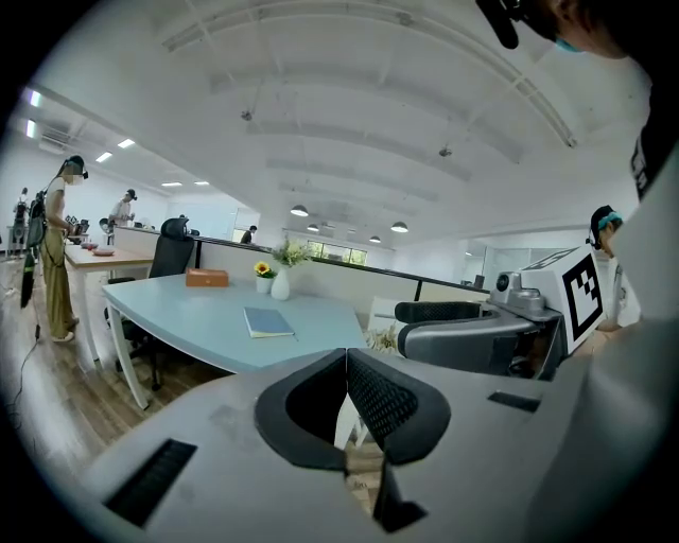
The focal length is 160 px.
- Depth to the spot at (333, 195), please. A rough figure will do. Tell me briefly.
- 16 ft.
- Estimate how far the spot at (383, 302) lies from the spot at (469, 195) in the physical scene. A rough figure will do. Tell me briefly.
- Around 14 ft, point to point.
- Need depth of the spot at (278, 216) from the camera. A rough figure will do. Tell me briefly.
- About 17 ft from the camera.
